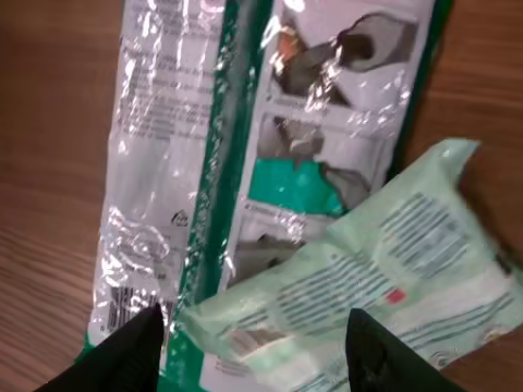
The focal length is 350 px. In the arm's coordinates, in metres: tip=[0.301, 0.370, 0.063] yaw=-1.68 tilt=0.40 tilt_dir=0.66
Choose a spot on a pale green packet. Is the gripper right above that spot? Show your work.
Pale green packet: at (378, 276)
Where the gripper would land: (283, 273)
Offset right in the image ≈ 0.034 m
Offset up in the image ≈ 0.003 m
Image right, in the arm's axes = (cos(yaw), sin(yaw)) = (cos(-1.68), sin(-1.68)) = (-0.109, -0.994)
Image up, in the arm's axes = (-sin(yaw), cos(yaw)) = (0.994, -0.109)
Move = offset right × image right + offset up × image up = 0.034 × (-0.109, -0.994) + 0.003 × (0.994, -0.109) = (-0.001, -0.034) m
New position = tip + move = (0.301, 0.370) + (-0.001, -0.034) = (0.300, 0.336) m
Length of the move = √((-0.001)² + (-0.034)²) = 0.034 m
Lined up (within 0.02 m)? 0.034 ≥ 0.02, so no
